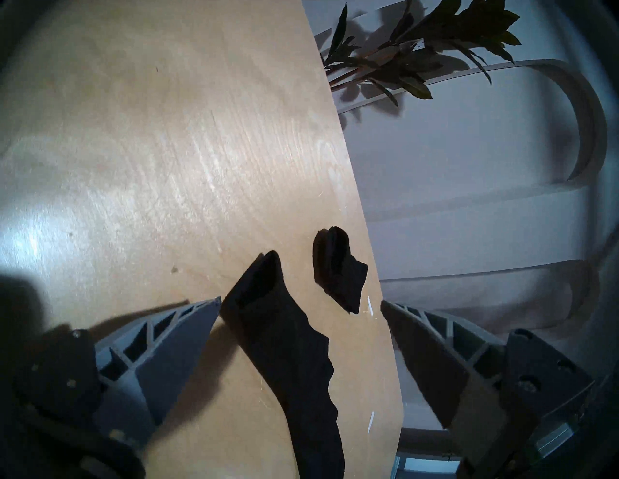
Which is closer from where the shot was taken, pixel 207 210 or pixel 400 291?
pixel 207 210

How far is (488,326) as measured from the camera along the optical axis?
72.19 inches

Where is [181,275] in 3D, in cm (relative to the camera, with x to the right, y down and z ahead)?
(-7.4, 2.2, 13.5)

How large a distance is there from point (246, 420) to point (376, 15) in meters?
1.806

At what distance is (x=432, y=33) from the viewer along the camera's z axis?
91.8 centimetres

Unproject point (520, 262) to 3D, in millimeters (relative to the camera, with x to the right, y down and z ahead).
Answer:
(1461, 166, 1378)

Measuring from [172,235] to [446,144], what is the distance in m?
1.790

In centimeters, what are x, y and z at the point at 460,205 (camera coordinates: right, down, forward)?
(102.5, -21.5, 146.0)

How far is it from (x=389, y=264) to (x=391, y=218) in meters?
0.366

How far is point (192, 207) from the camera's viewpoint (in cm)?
14.7

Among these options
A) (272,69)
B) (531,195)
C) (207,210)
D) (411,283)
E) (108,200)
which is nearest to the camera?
(108,200)

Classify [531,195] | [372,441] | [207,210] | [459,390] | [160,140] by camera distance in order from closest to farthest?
[459,390] → [160,140] → [207,210] → [372,441] → [531,195]

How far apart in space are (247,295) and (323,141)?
27.4 centimetres

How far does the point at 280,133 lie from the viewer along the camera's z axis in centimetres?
25.1

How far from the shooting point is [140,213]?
0.118 m

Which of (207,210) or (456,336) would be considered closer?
(456,336)

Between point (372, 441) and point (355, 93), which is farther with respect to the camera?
point (355, 93)

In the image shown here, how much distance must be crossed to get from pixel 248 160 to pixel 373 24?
1604 mm

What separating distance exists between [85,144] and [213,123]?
0.313 feet

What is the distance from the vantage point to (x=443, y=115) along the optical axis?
140.1 centimetres

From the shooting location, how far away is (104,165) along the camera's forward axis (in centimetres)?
10.2

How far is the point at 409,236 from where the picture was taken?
163.7 centimetres

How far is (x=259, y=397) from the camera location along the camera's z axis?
175 mm
